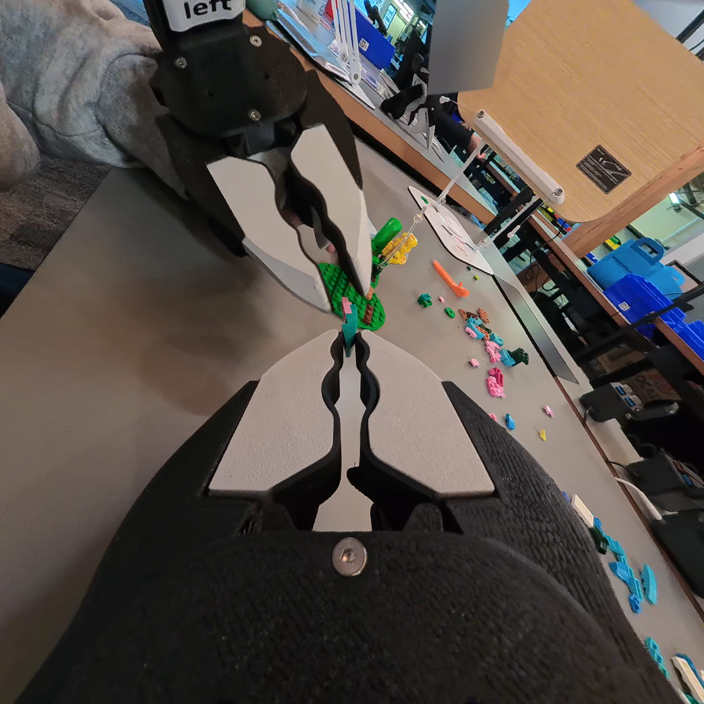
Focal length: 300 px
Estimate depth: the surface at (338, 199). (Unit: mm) 156 mm or so.
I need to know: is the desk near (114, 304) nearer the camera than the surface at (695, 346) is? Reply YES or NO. YES
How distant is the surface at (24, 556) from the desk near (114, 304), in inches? Approximately 4.2 in.
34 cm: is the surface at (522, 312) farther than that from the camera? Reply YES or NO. YES
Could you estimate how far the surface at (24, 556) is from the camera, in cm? Depth: 9.0 cm.
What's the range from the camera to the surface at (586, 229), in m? Maybe 2.459 m.
